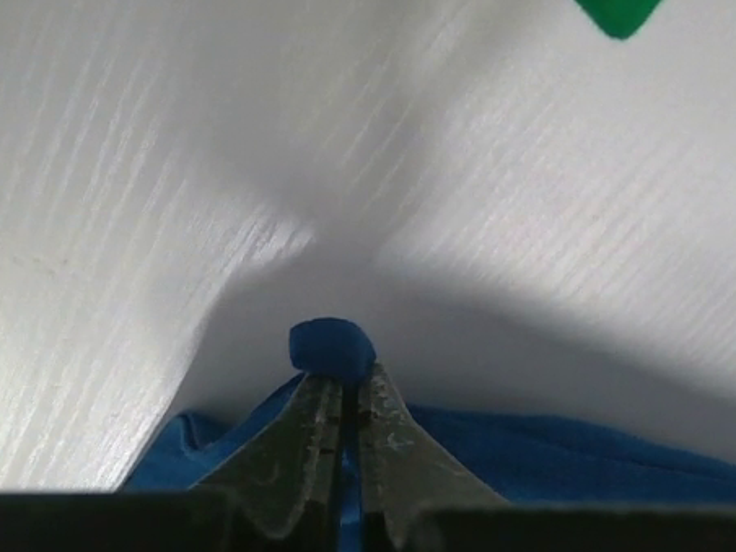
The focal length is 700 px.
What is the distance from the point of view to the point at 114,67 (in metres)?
0.14

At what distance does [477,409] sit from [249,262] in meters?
0.08

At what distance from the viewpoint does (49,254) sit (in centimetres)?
16.6

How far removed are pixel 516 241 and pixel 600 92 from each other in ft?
0.13

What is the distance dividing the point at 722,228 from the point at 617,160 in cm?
3.5

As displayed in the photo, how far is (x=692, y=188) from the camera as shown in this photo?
165 mm

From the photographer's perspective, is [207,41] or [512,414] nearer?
[207,41]

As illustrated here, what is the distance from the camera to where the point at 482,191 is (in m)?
0.16

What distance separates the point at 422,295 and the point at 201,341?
5.9 cm

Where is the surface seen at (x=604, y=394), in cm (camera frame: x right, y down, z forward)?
(6.7, 3.4, 19.7)

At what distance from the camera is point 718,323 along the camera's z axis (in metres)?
0.19

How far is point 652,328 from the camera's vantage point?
186mm

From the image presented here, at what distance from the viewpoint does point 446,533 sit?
3.3cm

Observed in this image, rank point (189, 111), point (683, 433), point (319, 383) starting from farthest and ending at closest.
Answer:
point (683, 433)
point (189, 111)
point (319, 383)

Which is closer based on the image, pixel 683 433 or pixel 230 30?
pixel 230 30

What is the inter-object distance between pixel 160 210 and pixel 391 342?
67 millimetres

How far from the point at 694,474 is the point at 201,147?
0.17m

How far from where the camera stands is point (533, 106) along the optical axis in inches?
6.04

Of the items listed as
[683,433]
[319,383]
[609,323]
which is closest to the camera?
[319,383]

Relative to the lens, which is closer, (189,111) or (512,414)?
(189,111)

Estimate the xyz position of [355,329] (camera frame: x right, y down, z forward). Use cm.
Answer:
(-0.3, 1.1, 14.6)

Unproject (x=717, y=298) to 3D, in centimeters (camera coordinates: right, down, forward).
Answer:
(9.1, 0.6, 18.2)

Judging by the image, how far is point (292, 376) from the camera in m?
0.19
